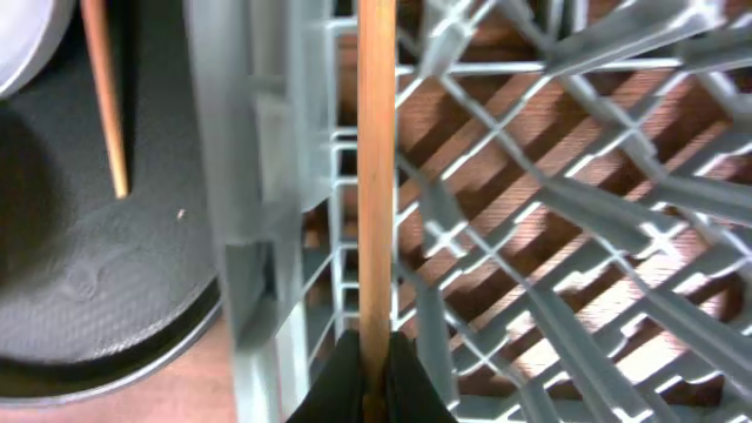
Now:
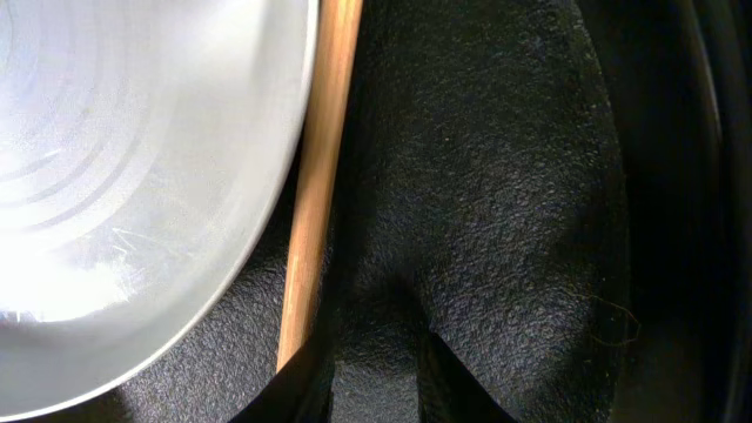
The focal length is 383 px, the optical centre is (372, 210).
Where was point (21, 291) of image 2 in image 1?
out of view
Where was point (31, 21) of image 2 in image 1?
out of view
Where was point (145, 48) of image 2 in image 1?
out of view
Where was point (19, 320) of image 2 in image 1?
out of view
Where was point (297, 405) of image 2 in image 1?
on the gripper
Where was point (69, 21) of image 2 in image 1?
out of view
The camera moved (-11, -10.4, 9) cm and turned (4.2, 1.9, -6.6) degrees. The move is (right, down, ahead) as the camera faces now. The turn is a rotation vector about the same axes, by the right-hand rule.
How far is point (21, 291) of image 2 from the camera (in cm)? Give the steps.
In image 1: out of view, so can't triangulate
Estimated depth ≈ 10.5 cm
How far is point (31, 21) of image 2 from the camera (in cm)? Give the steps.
In image 1: out of view, so can't triangulate
Estimated depth ≈ 9.4 cm
